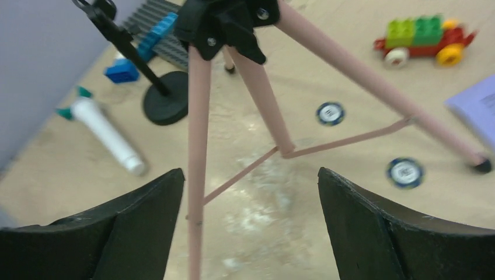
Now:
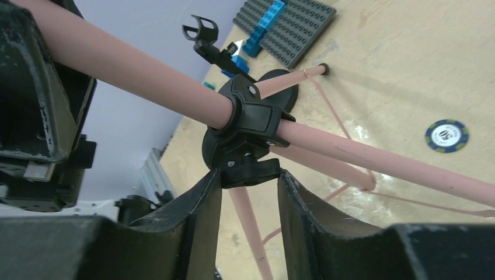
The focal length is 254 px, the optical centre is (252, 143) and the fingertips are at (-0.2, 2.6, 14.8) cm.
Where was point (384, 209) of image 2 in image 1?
[295, 179]
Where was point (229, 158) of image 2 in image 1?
[210, 34]
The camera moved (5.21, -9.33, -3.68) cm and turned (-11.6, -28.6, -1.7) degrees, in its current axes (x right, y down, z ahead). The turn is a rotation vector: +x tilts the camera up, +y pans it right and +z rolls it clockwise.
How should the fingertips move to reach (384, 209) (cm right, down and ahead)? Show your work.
Same point in image 1: (295, 179)
Lens distortion: small
Corrected for the turn = (295, 179) rotated by (11.6, 28.6, 1.7) degrees = (450, 132)
Disparity in y = 132 − 209 = -77 px
Pixels from centre = 132 − 143 = -11 px
Depth = (focal length × move down − pixels from centre × move ahead) / disparity = (254 × (-9.33) − (-11) × (-3.68)) / (-77) = (-2369.82 − 40.48) / (-77) = -2410.3 / (-77) = 31.3 cm
Right of the camera ≈ 16.5 cm
Down from the camera ≈ 8.2 cm
From the fingertips = (right, down, depth) − fingertips = (16.5, 8.2, 31.3) − (-0.2, 2.6, 14.8) = (16.7, 5.6, 16.5) cm
If I closed now, would that point be between the fingertips? no
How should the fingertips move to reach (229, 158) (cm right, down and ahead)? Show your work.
Same point in image 1: (210, 34)
Lens distortion: small
Corrected for the turn = (210, 34) rotated by (11.6, 28.6, 1.7) degrees = (349, -42)
Disparity in y = -42 − 158 = -200 px
Pixels from centre = -42 − 143 = -185 px
Depth = (focal length × move down − pixels from centre × move ahead) / disparity = (254 × (-9.33) − (-185) × (-3.68)) / (-200) = (-2369.82 − 680.8) / (-200) = -3050.62 / (-200) = 15.3 cm
Right of the camera = (x − centre x) × depth / focal length = (229 − 252) × 15.3 / 254 = -1.4 cm
Down from the camera = (y − centre y) × depth / focal length = (158 − 143) × 15.3 / 254 = 0.9 cm
From the fingertips = (right, down, depth) − fingertips = (-1.4, 0.9, 15.3) − (-0.2, 2.6, 14.8) = (-1.2, -1.7, 0.5) cm
If I closed now, would that point be between the fingertips? maybe
